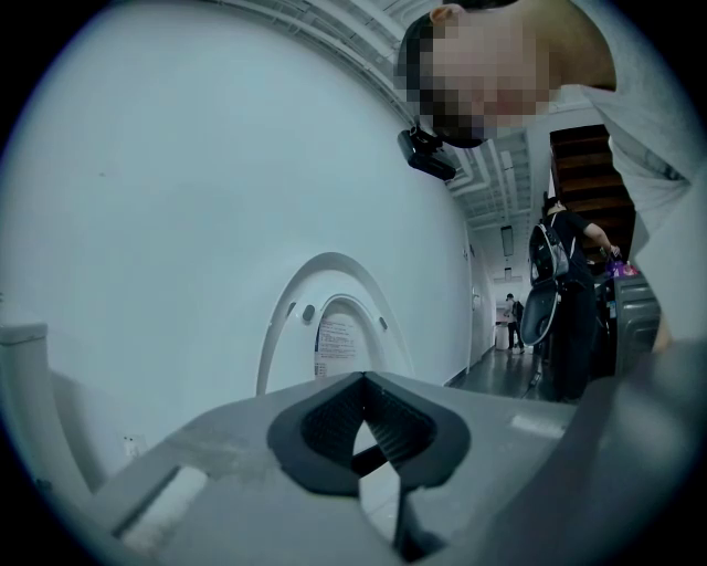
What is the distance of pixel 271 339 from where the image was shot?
24.6cm

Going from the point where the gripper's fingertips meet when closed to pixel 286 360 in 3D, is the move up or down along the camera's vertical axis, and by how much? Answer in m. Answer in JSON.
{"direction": "down", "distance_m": 0.070}

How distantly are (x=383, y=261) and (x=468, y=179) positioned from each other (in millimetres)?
1880

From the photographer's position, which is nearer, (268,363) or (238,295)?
(268,363)

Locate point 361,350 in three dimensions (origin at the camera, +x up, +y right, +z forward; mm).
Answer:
(-180, 14, 444)

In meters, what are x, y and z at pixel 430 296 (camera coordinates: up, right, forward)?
(-0.067, 0.461, 0.994)

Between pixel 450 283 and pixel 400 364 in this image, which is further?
pixel 450 283

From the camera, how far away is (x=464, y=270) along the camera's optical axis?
1.802 metres

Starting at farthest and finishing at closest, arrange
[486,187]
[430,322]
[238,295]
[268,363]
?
[486,187], [430,322], [238,295], [268,363]

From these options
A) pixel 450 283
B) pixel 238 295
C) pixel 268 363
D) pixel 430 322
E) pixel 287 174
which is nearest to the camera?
pixel 268 363

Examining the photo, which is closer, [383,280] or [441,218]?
[383,280]

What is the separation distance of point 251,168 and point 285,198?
12.9 centimetres

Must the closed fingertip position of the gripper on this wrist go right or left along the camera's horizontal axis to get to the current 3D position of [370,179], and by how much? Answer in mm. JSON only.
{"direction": "right", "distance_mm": 56}

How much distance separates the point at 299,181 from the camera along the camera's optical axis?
1.483ft

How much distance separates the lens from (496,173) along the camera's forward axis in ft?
4.634

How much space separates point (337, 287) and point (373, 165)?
27.66 inches

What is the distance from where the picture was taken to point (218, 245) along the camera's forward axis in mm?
299

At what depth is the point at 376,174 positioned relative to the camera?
732mm

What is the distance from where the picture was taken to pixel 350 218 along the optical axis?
58.2 cm

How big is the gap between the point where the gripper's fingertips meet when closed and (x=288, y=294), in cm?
25.9

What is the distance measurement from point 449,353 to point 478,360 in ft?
6.196

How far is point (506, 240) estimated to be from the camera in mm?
2518

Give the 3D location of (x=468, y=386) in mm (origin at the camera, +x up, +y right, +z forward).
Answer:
(-1104, 1233, 1466)

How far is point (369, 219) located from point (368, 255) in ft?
0.530

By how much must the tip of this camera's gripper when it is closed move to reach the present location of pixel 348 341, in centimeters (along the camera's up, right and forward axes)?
(-9.2, -3.0, 31.7)

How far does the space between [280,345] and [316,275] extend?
20.7 cm

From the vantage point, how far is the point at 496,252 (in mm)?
3148
